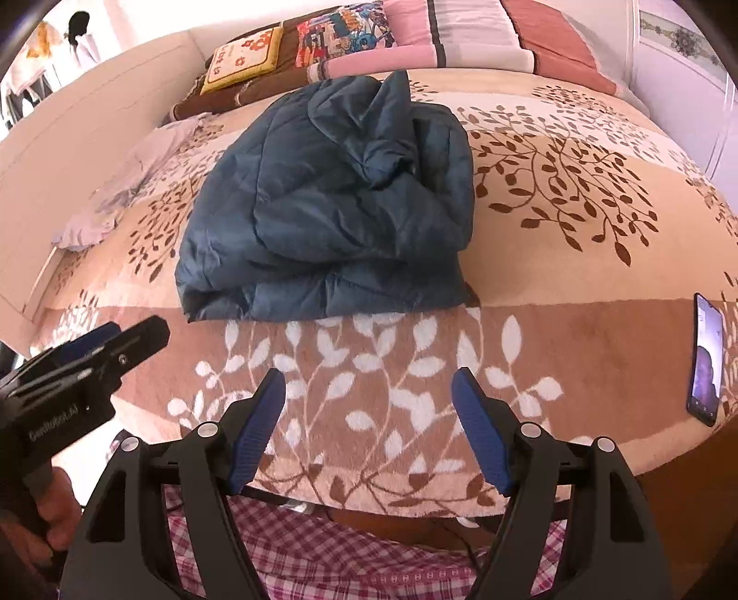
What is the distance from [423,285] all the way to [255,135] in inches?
8.74

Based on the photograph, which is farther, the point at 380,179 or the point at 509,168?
the point at 509,168

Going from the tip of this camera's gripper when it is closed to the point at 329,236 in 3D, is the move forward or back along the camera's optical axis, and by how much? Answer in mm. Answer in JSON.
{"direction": "forward", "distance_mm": 30}

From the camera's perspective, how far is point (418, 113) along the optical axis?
0.770ft

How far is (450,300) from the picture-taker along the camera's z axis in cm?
20.0

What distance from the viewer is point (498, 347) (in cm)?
20.5

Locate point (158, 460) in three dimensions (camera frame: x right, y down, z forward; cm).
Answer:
(-6.5, 4.9, 6.1)

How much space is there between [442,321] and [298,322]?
0.406 ft

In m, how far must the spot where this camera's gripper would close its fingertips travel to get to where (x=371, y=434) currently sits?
0.089

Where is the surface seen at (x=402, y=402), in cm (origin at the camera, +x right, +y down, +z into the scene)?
(2.8, 7.4, 20.2)

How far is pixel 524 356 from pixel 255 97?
3.629 ft

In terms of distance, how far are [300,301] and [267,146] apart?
14.3cm

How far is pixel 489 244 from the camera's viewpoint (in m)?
0.253

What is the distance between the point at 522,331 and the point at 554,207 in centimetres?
17.2

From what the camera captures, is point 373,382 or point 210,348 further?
point 210,348

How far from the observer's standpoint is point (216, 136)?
64.3cm

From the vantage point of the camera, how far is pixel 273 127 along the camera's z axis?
0.758 ft

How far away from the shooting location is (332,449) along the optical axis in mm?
195

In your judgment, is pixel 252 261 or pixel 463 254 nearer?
pixel 252 261

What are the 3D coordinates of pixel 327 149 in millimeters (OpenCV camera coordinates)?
(-30, -121, 200)

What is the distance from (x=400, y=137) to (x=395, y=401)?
0.690ft

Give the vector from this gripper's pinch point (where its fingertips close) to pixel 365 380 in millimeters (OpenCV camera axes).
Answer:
(-2, 23, 86)

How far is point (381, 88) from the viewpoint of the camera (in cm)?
22.4

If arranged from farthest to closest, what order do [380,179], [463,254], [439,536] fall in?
1. [439,536]
2. [463,254]
3. [380,179]

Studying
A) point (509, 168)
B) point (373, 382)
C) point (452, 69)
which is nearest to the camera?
point (373, 382)

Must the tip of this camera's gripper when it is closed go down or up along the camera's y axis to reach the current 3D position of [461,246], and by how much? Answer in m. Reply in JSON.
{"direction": "up", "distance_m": 0.069}

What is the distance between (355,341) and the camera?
23.2 cm
